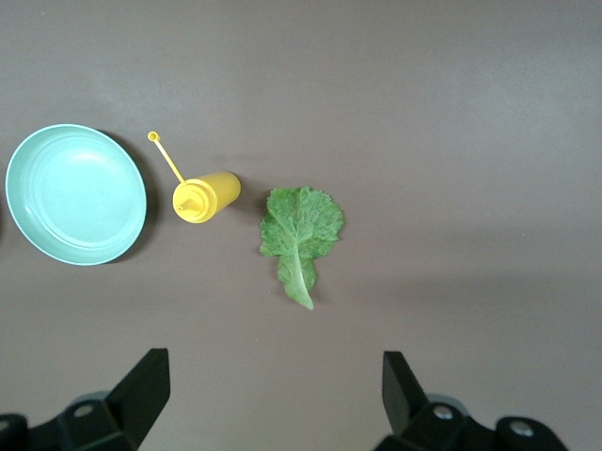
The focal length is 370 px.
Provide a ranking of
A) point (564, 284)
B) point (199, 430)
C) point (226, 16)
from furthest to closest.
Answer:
point (199, 430) → point (564, 284) → point (226, 16)

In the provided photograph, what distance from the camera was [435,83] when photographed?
0.483m

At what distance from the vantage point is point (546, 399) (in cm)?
57.2

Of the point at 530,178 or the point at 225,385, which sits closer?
the point at 530,178

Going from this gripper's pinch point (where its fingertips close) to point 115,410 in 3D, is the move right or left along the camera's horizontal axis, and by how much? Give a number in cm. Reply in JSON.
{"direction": "left", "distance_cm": 4.8}

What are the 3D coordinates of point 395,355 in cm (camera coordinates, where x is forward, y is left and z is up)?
(14.1, -3.6, -5.0)

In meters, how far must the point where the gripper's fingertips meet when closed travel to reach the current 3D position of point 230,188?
0.329

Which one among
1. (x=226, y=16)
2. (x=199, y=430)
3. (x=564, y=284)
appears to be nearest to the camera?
(x=226, y=16)

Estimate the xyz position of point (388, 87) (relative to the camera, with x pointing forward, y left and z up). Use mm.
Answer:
(486, -113, 187)

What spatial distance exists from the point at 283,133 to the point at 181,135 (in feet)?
0.472

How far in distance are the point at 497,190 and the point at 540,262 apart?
0.129m

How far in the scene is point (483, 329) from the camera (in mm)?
551

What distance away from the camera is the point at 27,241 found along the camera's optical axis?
54.6 cm

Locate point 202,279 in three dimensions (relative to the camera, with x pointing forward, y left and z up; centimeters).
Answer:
(55.0, 15.2, -7.9)

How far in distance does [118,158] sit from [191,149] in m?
0.100

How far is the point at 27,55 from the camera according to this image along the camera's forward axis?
1.615 feet

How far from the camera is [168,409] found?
0.599 meters

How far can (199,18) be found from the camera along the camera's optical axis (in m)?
0.476

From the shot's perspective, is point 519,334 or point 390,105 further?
point 519,334

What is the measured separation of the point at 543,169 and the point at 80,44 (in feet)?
2.153

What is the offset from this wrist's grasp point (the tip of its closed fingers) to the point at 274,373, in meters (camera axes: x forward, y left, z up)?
(0.415, 0.036, -0.174)

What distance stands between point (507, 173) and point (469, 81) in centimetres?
13.7

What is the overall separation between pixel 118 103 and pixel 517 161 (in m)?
0.559

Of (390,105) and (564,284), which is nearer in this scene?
(390,105)

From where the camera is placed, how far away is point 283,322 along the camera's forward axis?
1.838ft

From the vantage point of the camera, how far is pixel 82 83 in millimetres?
497

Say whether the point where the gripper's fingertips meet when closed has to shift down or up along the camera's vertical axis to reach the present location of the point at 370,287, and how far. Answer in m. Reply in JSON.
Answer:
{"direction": "down", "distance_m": 0.031}
